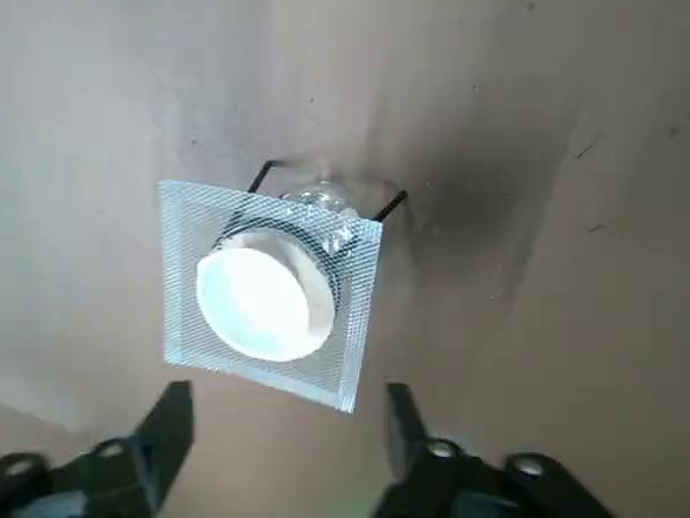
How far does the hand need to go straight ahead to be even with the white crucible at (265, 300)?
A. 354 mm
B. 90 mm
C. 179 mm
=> B
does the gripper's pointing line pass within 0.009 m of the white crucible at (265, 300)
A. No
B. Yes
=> A
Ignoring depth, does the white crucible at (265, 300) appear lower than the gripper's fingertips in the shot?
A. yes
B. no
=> B
